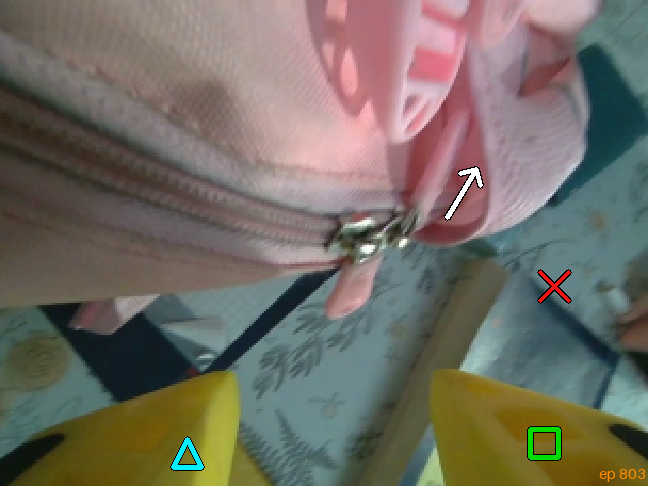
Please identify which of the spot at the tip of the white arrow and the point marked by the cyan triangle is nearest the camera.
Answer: the point marked by the cyan triangle
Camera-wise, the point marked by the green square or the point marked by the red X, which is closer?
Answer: the point marked by the green square
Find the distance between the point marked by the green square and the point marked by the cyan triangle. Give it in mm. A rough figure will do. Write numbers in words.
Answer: fifty-seven millimetres
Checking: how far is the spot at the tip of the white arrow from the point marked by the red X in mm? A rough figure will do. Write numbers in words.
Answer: two hundred seventeen millimetres
